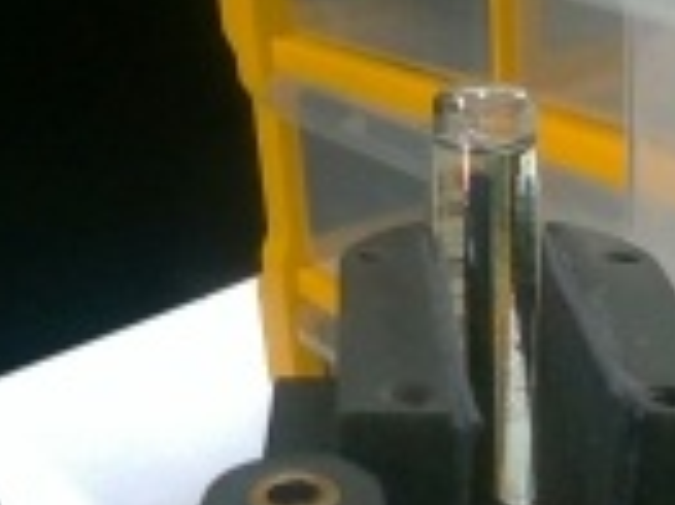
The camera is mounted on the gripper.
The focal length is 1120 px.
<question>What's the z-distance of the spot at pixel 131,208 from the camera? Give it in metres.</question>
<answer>1.318 metres.</answer>
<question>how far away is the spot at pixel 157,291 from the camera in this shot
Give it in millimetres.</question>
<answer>1379 millimetres.</answer>
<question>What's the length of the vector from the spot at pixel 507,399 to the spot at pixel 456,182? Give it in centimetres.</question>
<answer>1.9 centimetres.</answer>
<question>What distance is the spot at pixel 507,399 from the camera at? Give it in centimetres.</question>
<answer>9.3 centimetres.</answer>
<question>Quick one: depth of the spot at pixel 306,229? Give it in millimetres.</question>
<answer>441 millimetres.</answer>
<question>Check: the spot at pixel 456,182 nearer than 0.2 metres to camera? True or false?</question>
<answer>True.</answer>
